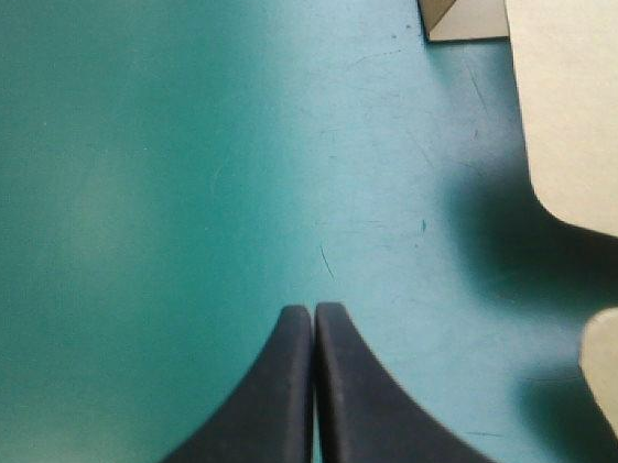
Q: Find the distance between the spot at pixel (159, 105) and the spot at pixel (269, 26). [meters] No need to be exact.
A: Approx. 0.09 metres
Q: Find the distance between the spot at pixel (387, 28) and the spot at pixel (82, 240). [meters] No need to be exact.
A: Approx. 0.23 metres
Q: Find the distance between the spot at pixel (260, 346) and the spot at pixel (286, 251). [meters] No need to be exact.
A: Approx. 0.05 metres
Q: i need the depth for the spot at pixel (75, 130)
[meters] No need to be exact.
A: Approx. 0.31 metres
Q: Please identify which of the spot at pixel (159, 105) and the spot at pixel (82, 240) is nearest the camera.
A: The spot at pixel (82, 240)
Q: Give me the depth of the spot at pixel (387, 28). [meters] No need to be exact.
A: Approx. 0.35 metres
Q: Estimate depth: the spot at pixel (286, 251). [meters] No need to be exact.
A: Approx. 0.28 metres
